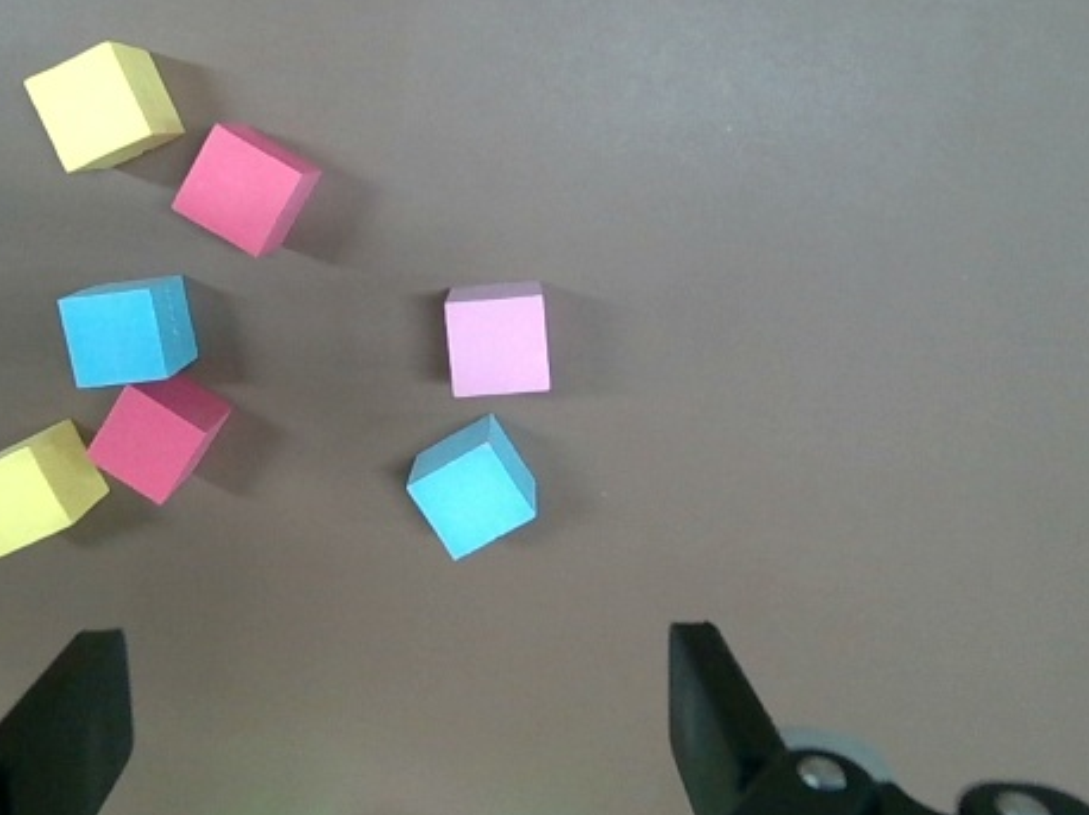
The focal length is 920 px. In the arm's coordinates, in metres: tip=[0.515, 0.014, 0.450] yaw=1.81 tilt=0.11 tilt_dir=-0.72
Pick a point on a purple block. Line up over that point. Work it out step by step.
Purple block: pixel (495, 321)
Going straight down, the gripper lands at: (498, 272)
Gap right in the image ≈ 0.000 m
Gap up in the image ≈ -0.021 m
Image right, in the arm's axes = (cos(yaw), sin(yaw)) = (cos(1.81), sin(1.81)) = (-0.237, 0.972)
Image up, in the arm's axes = (-sin(yaw), cos(yaw)) = (-0.972, -0.237)
Move = gap right * image right + gap up * image up = 0.000 * (-0.237, 0.972) + (-0.021) * (-0.972, -0.237) = (0.020, 0.005) m
Goal = tip + move = (0.515, 0.014) + (0.020, 0.005) = (0.535, 0.019) m
Length of the move = sqrt(0.020^2 + 0.005^2) = 0.021 m
Lined up already (within 0.02 m)? 0.021 >= 0.02, so no
